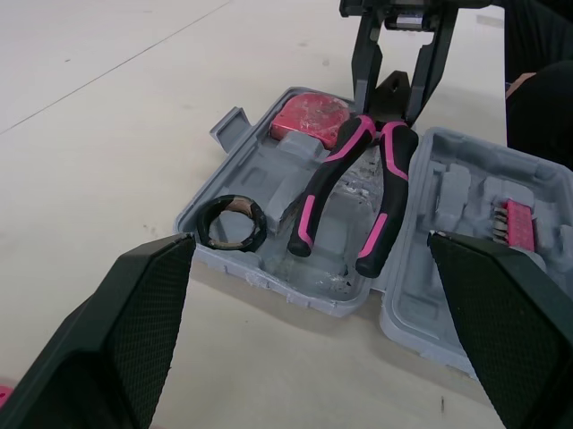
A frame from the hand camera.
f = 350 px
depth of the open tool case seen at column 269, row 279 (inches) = 7.3
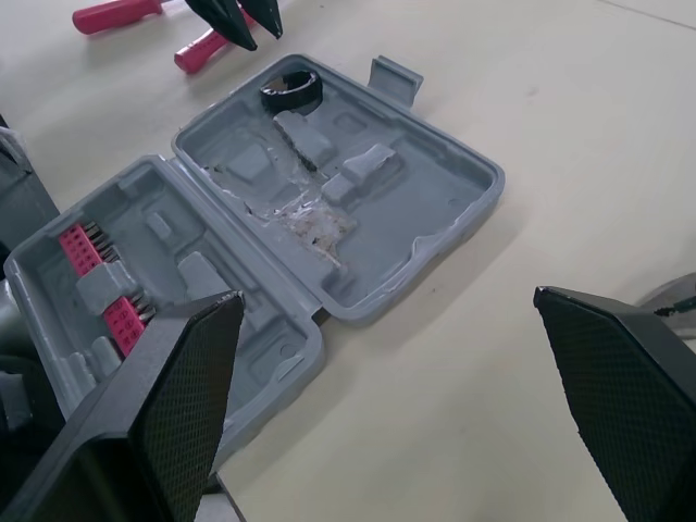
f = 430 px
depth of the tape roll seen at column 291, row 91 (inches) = 11.7
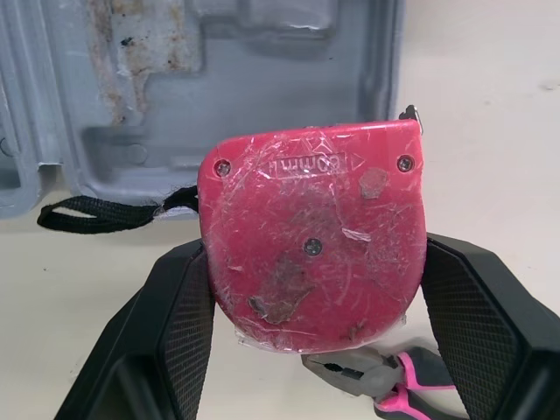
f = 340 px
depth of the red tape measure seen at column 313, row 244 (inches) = 3.5
